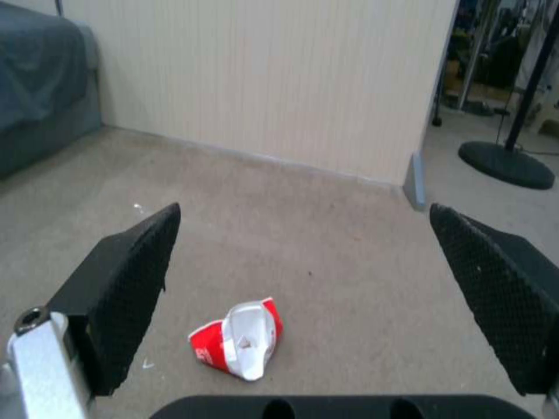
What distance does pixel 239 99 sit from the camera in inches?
42.28

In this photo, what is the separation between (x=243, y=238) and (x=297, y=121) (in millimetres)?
485

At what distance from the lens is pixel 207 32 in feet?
3.29

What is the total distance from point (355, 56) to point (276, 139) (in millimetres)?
360

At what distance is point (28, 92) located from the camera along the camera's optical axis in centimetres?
80.3

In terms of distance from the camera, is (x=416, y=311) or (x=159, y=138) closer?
(x=416, y=311)

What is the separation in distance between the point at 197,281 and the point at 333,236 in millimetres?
377

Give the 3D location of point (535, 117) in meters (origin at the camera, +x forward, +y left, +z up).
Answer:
(2.412, -2.213, 0.596)

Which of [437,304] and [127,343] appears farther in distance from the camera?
[437,304]

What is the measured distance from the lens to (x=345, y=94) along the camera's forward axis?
3.299ft

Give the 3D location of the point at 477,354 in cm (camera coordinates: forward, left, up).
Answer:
(53.8, -38.2, -20.9)

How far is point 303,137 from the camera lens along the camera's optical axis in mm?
1089

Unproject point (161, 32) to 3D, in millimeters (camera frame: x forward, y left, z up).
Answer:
(1027, 429, 484)

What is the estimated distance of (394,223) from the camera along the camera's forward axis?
882mm

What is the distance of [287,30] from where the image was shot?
95.9 centimetres

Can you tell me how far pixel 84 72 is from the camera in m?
1.02

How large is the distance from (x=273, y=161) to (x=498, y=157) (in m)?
1.18

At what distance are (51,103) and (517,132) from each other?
2.03m

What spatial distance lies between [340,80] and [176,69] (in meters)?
0.61

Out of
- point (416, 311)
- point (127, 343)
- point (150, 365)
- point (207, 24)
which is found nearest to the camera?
point (127, 343)

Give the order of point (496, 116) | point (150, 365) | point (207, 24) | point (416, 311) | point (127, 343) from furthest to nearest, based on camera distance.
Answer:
1. point (496, 116)
2. point (207, 24)
3. point (416, 311)
4. point (150, 365)
5. point (127, 343)

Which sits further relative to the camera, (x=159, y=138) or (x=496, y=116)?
(x=496, y=116)

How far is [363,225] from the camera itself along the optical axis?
85.2 cm
